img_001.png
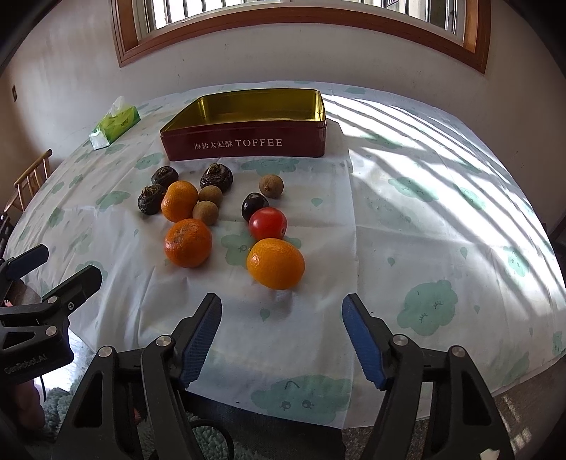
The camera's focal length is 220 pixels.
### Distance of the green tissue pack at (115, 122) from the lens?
~37.5 cm

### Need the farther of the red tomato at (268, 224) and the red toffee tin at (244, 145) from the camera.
The red toffee tin

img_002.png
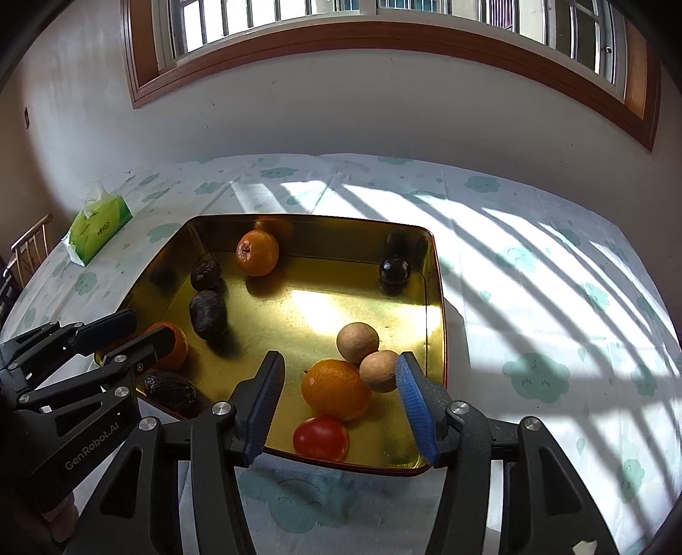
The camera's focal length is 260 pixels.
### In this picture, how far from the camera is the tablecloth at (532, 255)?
~24.9 cm

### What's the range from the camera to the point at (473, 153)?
~46.4 cm

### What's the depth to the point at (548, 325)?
~18.6 cm

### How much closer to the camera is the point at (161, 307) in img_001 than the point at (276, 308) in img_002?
6.5 cm

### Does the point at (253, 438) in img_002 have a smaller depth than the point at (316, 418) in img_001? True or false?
True

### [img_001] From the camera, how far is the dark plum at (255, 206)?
~19.1 cm

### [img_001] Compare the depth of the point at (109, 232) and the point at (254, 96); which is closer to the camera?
The point at (109, 232)

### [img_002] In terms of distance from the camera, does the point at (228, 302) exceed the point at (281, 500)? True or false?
True

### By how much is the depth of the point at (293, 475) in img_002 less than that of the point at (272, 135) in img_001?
12.0 cm

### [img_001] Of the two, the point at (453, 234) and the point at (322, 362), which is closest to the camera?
The point at (322, 362)

